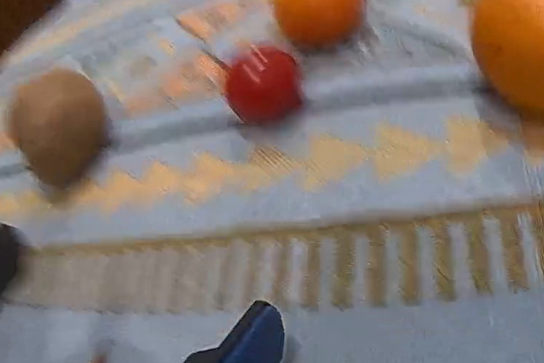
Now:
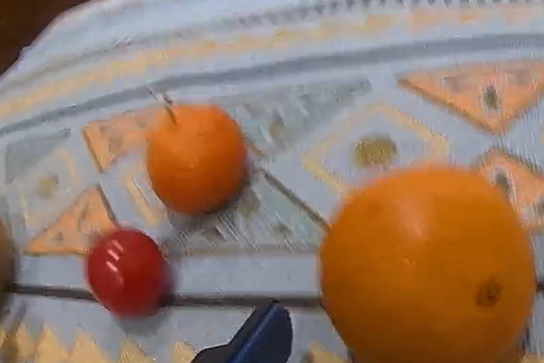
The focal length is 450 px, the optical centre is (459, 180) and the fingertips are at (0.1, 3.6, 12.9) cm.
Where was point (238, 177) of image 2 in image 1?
[356, 21]
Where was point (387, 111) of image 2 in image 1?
out of view
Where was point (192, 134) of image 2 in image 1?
out of view
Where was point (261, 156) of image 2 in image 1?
[372, 10]
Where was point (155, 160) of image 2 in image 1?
[288, 5]
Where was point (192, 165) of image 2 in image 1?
[325, 4]
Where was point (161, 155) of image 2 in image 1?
out of view
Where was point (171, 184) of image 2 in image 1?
[305, 21]
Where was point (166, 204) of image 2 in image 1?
[294, 43]
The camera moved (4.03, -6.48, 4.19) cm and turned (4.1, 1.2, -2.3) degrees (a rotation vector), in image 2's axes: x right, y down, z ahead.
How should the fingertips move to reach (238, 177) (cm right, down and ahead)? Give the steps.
Match in image 1: (356, 21)
Lens distortion: too large to triangulate
Depth ≈ 16.5 cm
Right of the camera ≈ -8.9 cm
Down from the camera ≈ -0.1 cm
Offset = (right, down, depth) - fingertips = (-8.9, -0.1, 16.5) - (0.1, 3.6, 12.9) = (-9.0, -3.7, 3.6) cm
Between the fingers? no
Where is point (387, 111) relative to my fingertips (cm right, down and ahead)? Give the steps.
Match in image 1: out of view, so can't triangulate
Depth ≈ 19.7 cm
Right of the camera = (x - centre x) * depth / focal length = (387 - 459) * 19.7 / 450 = -3.2 cm
Down from the camera = (y - centre y) * depth / focal length = (111 - 180) * 19.7 / 450 = -3.0 cm
Offset = (right, down, depth) - fingertips = (-3.2, -3.0, 19.7) - (0.1, 3.6, 12.9) = (-3.3, -6.6, 6.8) cm
Between the fingers? no
